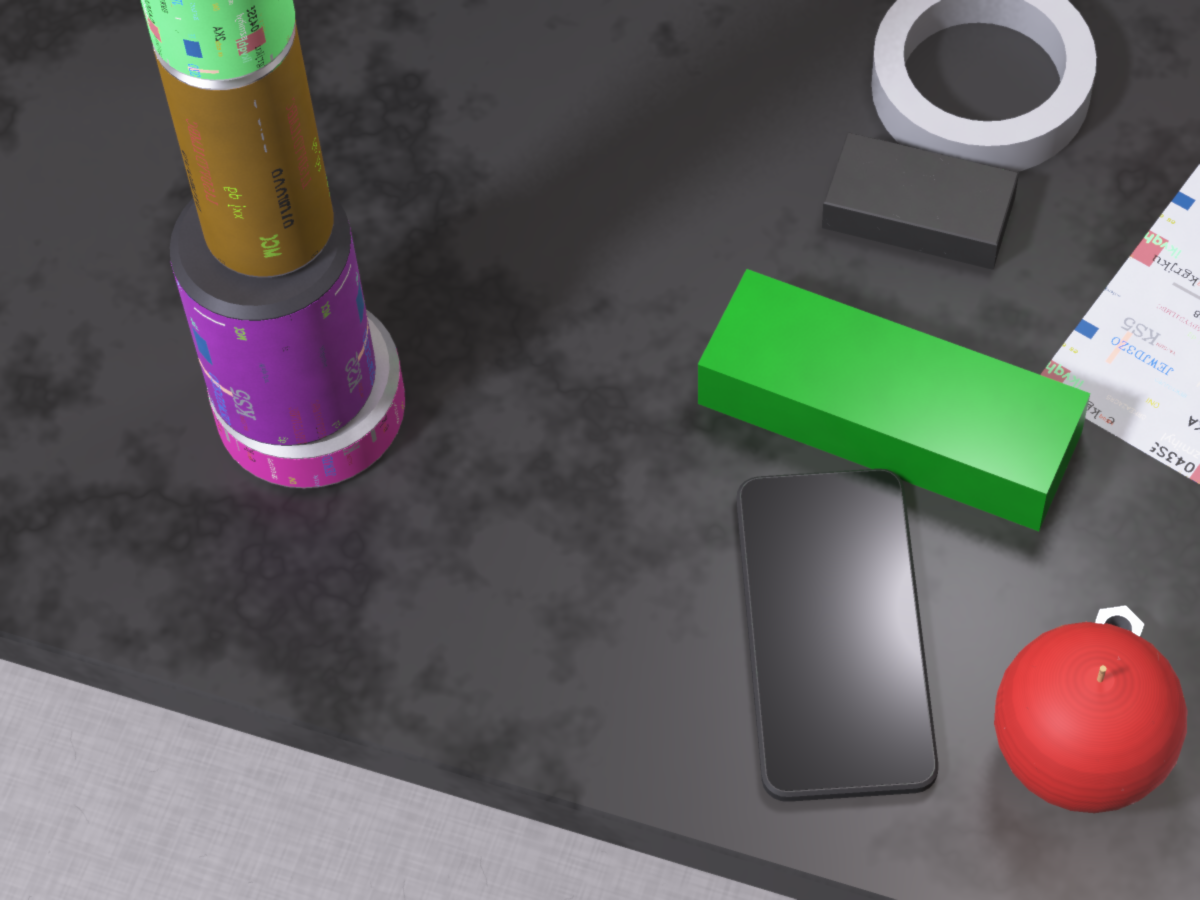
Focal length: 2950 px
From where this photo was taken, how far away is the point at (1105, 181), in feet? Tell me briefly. Roughly 4.5 feet from the viewpoint.
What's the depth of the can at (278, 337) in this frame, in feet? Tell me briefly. Somewhere near 3.9 feet.
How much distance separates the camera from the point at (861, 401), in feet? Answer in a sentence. I'd say 4.2 feet.
